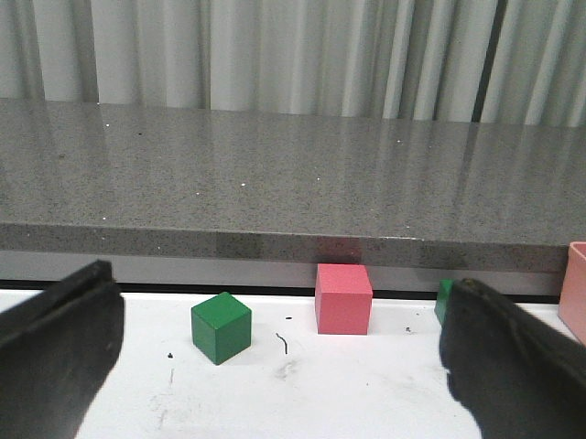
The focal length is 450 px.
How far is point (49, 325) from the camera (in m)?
0.07
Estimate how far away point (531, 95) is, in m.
1.11
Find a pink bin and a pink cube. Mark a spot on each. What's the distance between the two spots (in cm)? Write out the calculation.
Pink bin: pixel (572, 301), depth ≈ 55.0 cm
Pink cube: pixel (342, 285), depth ≈ 52.1 cm
Offset in the image plane ≈ 28.3 cm
Depth offset = 55.0 − 52.1 = 2.9 cm
Total distance = √(offset in the image plane² + depth offset²) = √(28.3² + 2.9²) = 28.4 cm
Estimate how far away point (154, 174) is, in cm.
71.2
